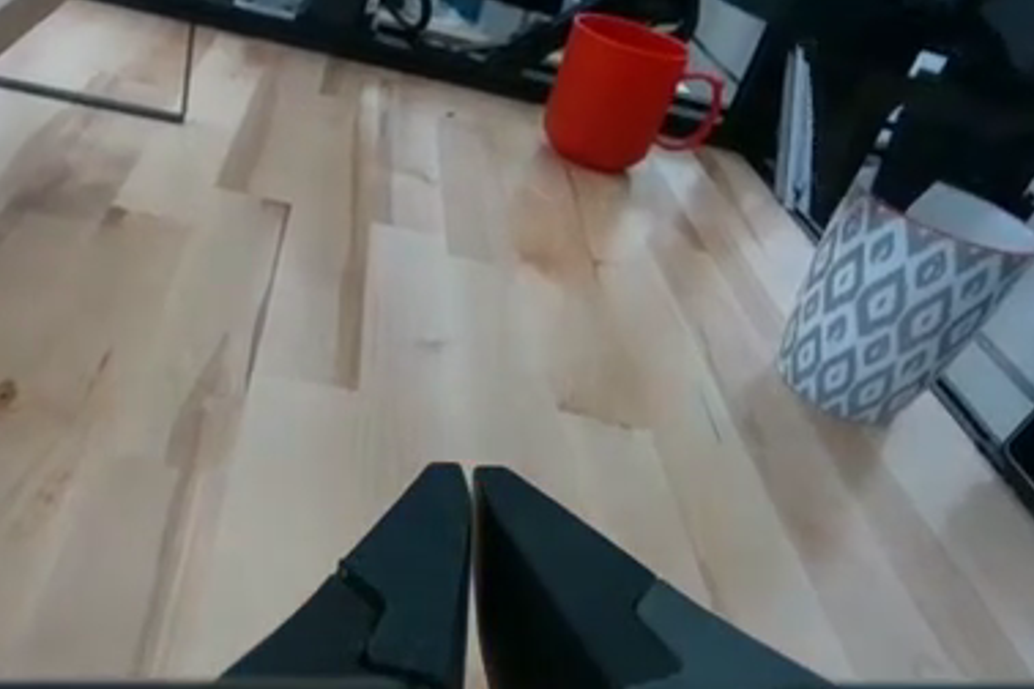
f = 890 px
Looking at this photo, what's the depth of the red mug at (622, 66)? 26 in
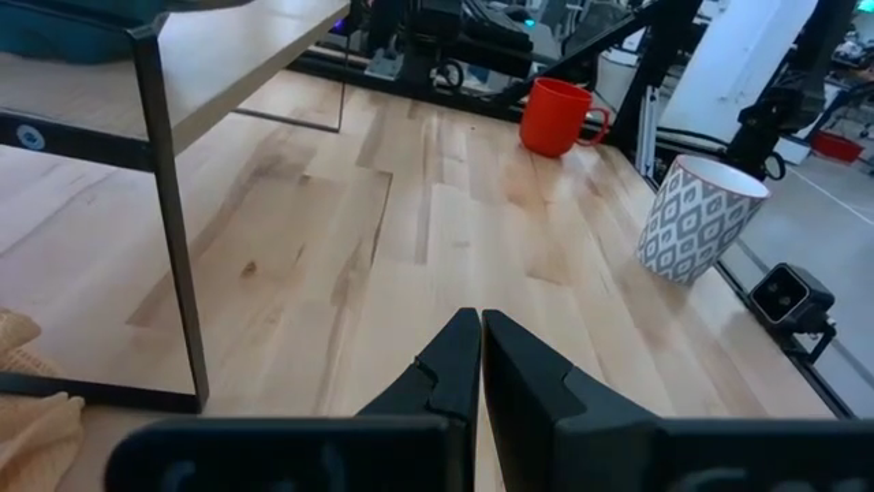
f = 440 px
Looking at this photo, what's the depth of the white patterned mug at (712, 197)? 16 in
